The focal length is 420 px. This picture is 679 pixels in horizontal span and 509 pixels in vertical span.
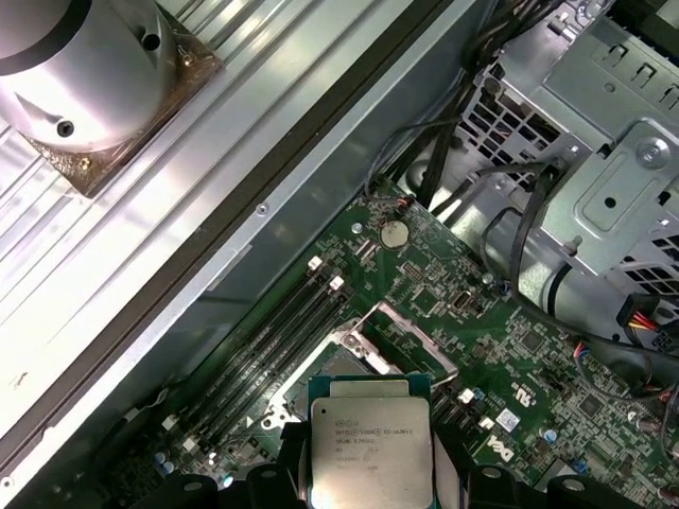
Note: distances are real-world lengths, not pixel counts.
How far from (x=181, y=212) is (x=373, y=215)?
153 millimetres

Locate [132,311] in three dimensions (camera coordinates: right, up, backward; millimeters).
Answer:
(-78, -19, -157)

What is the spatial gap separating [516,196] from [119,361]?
0.28 m

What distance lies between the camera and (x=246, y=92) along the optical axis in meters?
0.34

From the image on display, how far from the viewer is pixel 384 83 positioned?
166 millimetres

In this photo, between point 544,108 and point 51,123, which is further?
point 51,123

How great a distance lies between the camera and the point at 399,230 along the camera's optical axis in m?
0.30

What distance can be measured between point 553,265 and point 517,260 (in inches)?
3.13

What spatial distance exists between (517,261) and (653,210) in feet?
0.24

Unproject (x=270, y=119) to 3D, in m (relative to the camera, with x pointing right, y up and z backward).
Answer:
(-0.056, 0.114, -0.339)

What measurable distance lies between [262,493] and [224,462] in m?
0.22

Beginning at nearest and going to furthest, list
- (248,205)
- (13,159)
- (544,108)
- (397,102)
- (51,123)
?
(248,205), (397,102), (544,108), (51,123), (13,159)

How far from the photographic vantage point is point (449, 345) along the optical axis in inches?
11.72

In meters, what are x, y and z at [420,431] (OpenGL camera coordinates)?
(0.027, -0.058, -0.141)

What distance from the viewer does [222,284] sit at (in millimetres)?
211

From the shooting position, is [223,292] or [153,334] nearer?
[153,334]

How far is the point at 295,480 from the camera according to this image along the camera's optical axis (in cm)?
11.5

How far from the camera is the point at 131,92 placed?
12.22 inches

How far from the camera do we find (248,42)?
350 mm

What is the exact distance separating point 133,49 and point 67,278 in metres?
0.18

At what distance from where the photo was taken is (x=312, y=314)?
302 millimetres

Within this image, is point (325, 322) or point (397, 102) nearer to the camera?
point (397, 102)

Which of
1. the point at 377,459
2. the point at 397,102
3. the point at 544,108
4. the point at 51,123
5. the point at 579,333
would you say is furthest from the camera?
the point at 51,123
